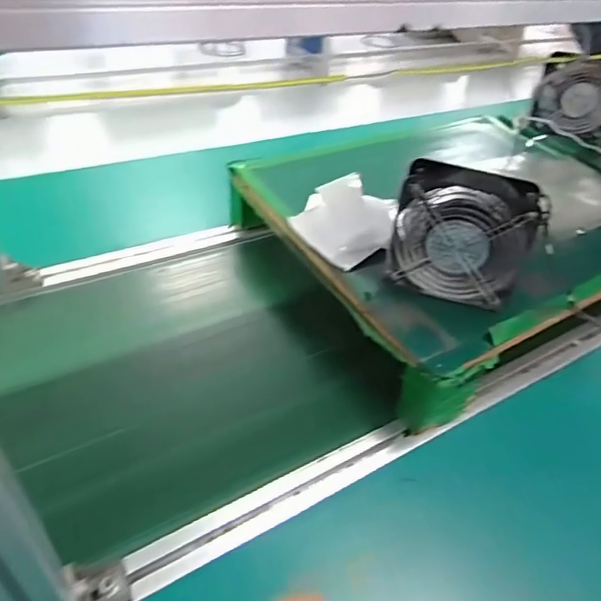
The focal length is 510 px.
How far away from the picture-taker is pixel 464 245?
55.3cm

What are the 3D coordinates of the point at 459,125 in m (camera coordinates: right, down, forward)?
(0.369, -0.406, 1.126)

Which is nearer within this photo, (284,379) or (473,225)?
(473,225)

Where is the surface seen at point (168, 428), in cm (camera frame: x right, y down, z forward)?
(-19.9, 19.3, 81.0)

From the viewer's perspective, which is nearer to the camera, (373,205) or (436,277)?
(436,277)

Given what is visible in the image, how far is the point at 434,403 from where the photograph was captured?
21.14 inches

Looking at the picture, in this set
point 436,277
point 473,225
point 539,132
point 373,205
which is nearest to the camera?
point 473,225

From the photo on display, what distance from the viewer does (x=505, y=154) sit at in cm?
107.5

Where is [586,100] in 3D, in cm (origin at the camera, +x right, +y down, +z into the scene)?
(59.7, -41.7, 99.1)

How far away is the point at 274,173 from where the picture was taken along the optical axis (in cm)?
129.4

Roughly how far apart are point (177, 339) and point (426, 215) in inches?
17.64

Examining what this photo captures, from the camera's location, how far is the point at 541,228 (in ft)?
1.75

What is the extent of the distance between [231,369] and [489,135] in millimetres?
764

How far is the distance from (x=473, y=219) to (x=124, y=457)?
0.60m

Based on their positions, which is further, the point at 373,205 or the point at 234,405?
the point at 234,405

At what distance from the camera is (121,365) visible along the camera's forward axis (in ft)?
2.57

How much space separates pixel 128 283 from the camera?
30.65 inches

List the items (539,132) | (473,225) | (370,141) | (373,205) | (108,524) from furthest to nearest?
(370,141)
(539,132)
(108,524)
(373,205)
(473,225)

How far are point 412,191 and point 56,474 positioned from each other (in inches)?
23.82

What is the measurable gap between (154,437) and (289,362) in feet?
0.75

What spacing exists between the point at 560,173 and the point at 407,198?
629mm

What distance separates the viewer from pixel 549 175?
1.01 metres

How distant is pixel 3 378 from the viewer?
688 mm
